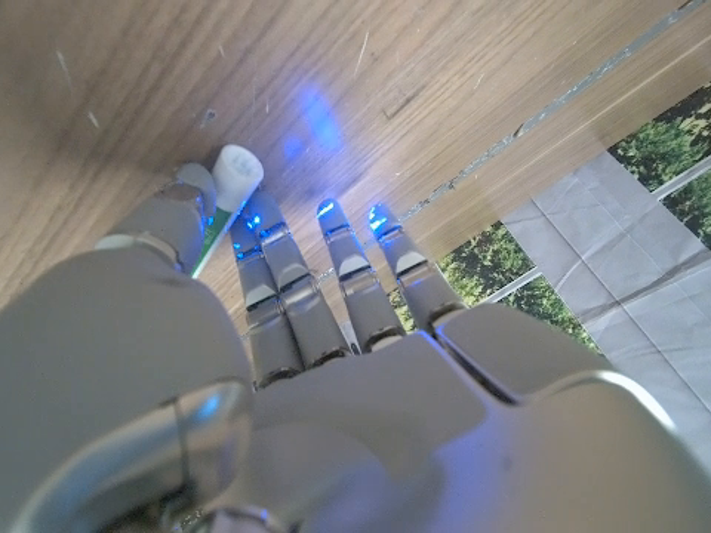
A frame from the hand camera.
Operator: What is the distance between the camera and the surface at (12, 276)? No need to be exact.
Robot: 13 centimetres
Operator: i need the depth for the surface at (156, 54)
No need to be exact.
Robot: 9 centimetres
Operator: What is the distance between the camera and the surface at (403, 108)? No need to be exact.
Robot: 18 centimetres
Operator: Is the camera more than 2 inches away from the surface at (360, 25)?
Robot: yes
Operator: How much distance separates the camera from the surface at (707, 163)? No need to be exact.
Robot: 44 centimetres
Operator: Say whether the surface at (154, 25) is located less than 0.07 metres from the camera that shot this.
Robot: no
